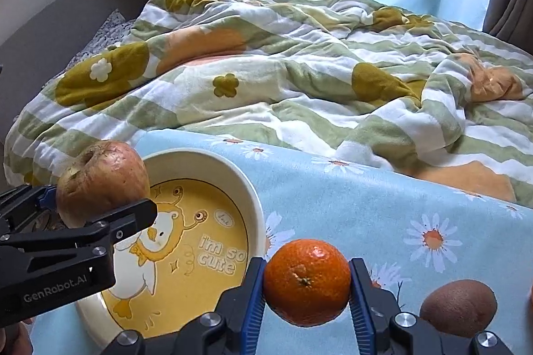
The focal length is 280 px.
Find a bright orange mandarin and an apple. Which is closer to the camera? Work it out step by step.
Bright orange mandarin: at (307, 275), depth ~ 9.9 cm
Apple: at (107, 178), depth ~ 13.7 cm
Compare the depths: 9.9 < 13.7
Closer to the camera: bright orange mandarin
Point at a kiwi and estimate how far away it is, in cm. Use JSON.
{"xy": [462, 307], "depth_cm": 16.2}
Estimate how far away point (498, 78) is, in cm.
59.8
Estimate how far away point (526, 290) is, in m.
0.19
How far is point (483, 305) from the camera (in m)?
0.16
